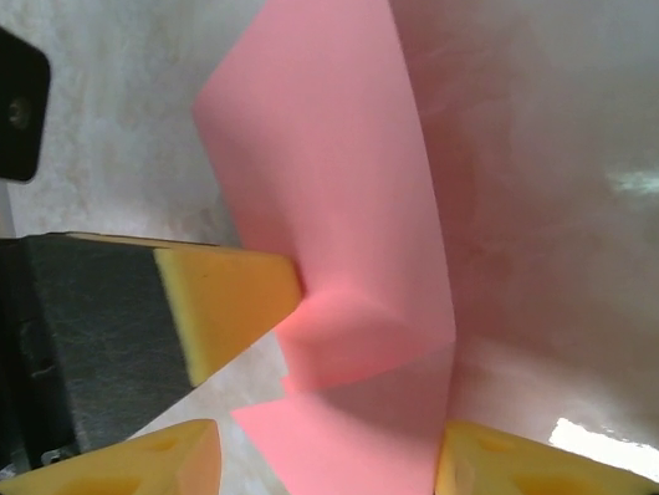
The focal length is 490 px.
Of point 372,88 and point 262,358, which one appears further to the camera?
point 262,358

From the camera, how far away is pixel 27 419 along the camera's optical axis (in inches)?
4.47

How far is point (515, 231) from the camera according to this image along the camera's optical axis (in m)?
0.10

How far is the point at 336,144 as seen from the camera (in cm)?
14.0

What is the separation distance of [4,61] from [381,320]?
0.12 m

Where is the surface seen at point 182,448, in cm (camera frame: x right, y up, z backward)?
(-2.3, -3.2, -7.6)

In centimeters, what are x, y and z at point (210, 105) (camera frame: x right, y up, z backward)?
(-4.5, 5.4, -18.7)

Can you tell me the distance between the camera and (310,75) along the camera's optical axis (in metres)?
0.14

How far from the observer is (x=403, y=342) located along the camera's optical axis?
0.430 ft

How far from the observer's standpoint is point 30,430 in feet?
0.37

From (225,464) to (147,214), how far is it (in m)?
0.13

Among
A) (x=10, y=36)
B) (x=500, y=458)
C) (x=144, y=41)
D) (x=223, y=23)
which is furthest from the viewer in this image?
(x=144, y=41)

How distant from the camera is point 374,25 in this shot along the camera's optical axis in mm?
125

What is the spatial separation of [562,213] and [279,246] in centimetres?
9.4

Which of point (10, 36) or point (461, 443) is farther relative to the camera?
point (10, 36)

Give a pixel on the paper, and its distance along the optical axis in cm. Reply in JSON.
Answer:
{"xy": [350, 203], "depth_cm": 13.8}

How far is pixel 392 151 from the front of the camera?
0.414ft
